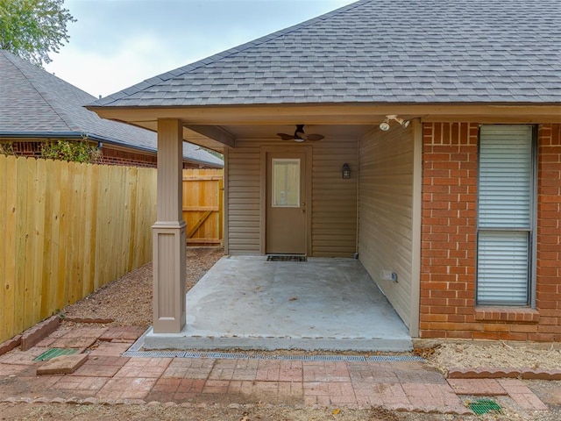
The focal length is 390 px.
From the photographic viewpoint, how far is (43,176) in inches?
171

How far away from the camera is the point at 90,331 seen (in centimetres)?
427

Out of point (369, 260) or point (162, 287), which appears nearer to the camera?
point (162, 287)

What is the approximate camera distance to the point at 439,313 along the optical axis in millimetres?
3859

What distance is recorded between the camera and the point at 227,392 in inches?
121

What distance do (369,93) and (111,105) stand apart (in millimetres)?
2395

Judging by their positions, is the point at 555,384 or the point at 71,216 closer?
the point at 555,384

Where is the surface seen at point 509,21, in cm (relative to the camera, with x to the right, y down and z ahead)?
(298, -246, 509)

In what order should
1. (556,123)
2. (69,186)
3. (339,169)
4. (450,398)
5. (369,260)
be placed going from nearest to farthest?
(450,398) < (556,123) < (69,186) < (369,260) < (339,169)

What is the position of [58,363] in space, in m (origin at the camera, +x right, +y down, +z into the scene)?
(-1.94, 1.33, 3.41)

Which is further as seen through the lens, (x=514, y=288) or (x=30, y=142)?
(x=30, y=142)

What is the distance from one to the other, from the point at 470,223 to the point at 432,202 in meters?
0.42

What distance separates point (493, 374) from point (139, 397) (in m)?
2.90

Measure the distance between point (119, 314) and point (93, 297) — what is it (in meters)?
0.80

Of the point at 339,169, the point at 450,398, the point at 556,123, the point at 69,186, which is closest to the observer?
the point at 450,398

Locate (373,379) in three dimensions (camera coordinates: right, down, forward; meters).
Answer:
(0.79, 1.42, 3.29)

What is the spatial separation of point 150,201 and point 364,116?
501 cm

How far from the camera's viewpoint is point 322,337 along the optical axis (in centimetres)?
389

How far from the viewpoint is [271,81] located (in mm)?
3949

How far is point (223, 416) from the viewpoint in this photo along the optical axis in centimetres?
279

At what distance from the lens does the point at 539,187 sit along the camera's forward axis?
3.78 m

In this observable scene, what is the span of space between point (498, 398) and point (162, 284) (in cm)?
311

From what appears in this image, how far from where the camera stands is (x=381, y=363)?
11.7ft
